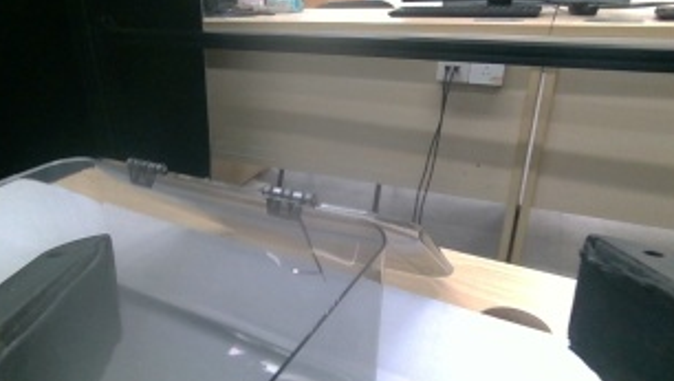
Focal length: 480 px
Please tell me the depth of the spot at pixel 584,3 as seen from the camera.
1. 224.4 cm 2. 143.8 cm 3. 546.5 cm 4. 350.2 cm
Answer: 2
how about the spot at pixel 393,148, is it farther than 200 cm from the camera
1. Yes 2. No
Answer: 2
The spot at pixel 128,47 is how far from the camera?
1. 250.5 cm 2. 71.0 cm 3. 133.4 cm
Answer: 3
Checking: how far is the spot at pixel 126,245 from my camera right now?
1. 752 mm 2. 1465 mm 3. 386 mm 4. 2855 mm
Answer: 3
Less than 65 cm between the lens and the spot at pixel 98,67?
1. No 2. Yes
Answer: 1
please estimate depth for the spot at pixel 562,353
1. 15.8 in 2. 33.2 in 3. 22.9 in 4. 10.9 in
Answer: 4
